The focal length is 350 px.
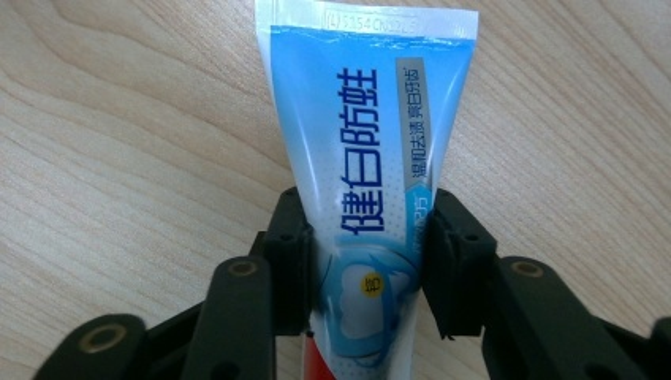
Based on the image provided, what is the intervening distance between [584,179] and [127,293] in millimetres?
155

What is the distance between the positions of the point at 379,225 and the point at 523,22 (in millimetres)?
80

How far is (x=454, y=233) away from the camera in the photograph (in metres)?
0.07

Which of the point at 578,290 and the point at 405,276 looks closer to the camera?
the point at 405,276

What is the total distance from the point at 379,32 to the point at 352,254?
0.05 metres

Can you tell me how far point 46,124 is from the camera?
0.10 metres

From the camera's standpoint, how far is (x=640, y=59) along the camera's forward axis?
4.14 inches

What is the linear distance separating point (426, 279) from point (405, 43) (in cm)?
5.5

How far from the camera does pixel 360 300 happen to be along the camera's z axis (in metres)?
0.07

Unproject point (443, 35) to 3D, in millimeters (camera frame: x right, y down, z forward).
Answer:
(26, -36, 80)

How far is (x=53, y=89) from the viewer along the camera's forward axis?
104 millimetres

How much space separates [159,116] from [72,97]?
0.088ft

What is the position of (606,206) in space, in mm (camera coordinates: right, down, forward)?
(89, 6, 112)

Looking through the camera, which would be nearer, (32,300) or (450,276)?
(450,276)

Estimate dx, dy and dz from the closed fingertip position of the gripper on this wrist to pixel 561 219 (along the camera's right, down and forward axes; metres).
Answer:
(0.066, 0.003, 0.000)

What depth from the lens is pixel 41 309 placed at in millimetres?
114

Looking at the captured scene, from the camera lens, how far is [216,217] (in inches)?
4.36

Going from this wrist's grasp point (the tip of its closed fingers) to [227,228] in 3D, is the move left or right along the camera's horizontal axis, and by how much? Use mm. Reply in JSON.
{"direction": "left", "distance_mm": 44}

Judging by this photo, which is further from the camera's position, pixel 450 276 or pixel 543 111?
pixel 543 111

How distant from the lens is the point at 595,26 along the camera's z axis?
0.10 meters

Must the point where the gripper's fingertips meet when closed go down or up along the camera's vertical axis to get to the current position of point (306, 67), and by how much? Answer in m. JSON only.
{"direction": "up", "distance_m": 0.034}

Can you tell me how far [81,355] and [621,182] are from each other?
14.6 centimetres

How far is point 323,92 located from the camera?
78mm

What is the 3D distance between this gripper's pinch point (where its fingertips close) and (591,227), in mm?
76

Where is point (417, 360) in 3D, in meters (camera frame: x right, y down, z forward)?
(0.029, 0.060, 0.120)
